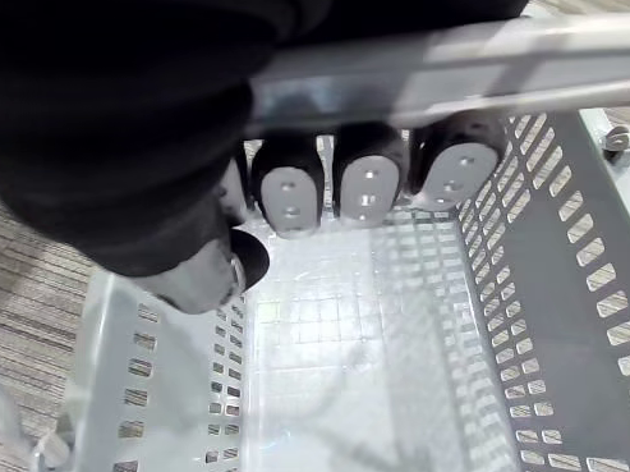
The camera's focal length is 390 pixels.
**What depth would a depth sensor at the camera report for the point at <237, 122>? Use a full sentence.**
From the look of it, the point at <237, 122> is 6.0 cm from the camera.

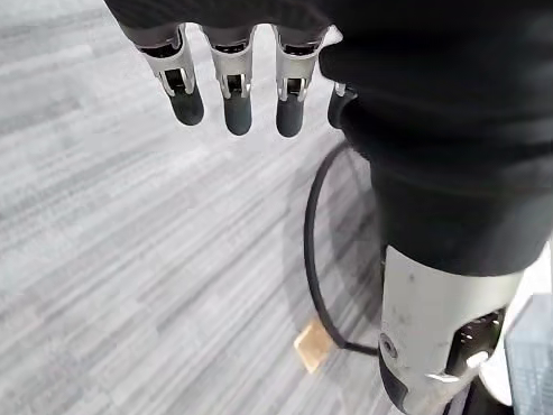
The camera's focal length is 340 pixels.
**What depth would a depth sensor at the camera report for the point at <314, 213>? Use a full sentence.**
From the look of it, the point at <314, 213> is 91.2 cm from the camera.

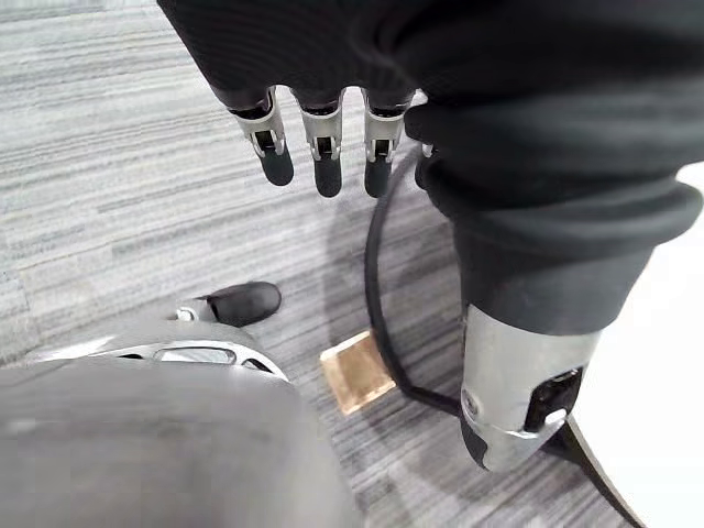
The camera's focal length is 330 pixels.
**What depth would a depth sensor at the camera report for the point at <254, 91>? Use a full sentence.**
From the look of it, the point at <254, 91> is 9.9 cm from the camera.

